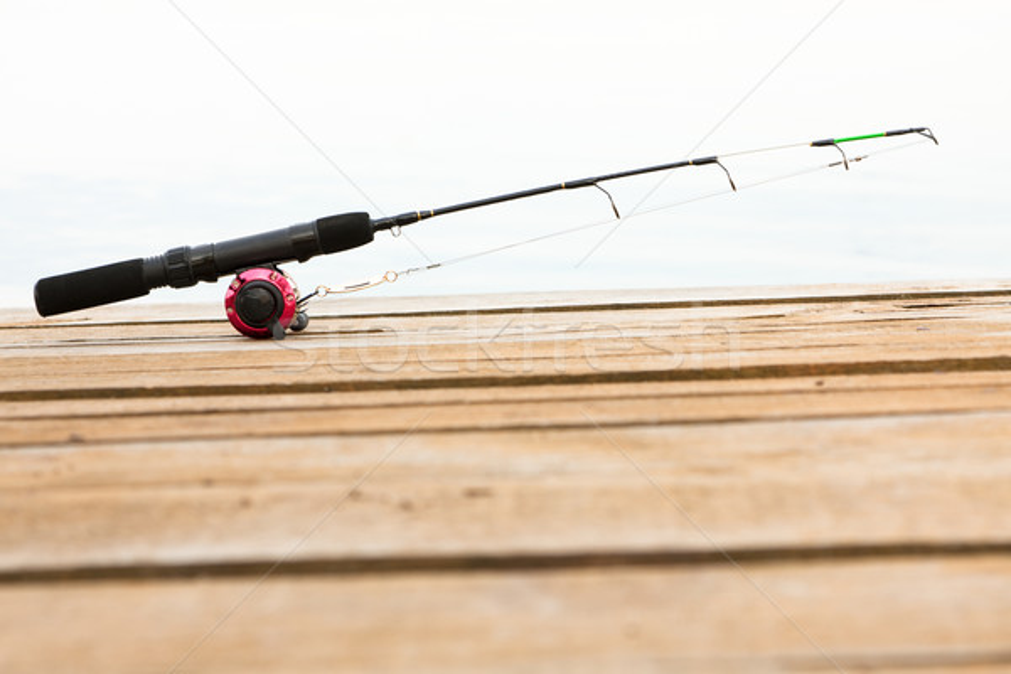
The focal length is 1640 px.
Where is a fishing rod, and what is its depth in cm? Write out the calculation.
Pixel: (304, 241)
Opposite edges: (41, 309), (924, 127)
Size in pixels = sqrt((924 - 41)^2 + (309 - 127)^2) = 902 px
Real size ≈ 70.3 cm
Depth = focal length * real size / size in pixels = 1640 * 70.3 / 902 = 127.8 cm
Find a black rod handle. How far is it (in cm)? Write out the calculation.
Pixel: (201, 263)
Opposite edges: (36, 300), (369, 226)
Size in pixels = sqrt((369 - 36)^2 + (300 - 226)^2) = 341 px
Real size ≈ 26.9 cm
Depth = focal length * real size / size in pixels = 1640 * 26.9 / 341 = 129.4 cm
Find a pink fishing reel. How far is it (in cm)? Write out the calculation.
Pixel: (263, 304)
Opposite edges: (228, 287), (307, 324)
Size in pixels = sqrt((307 - 228)^2 + (324 - 287)^2) = 87 px
Real size ≈ 6.6 cm
Depth = focal length * real size / size in pixels = 1640 * 6.6 / 87 = 124.4 cm
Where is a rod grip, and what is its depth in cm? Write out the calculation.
Pixel: (91, 287)
Opposite edges: (36, 300), (144, 277)
Size in pixels = sqrt((144 - 36)^2 + (300 - 277)^2) = 110 px
Real size ≈ 8.7 cm
Depth = focal length * real size / size in pixels = 1640 * 8.7 / 110 = 129.7 cm
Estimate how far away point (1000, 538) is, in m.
0.75
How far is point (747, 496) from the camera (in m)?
0.78
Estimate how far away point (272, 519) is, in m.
0.77
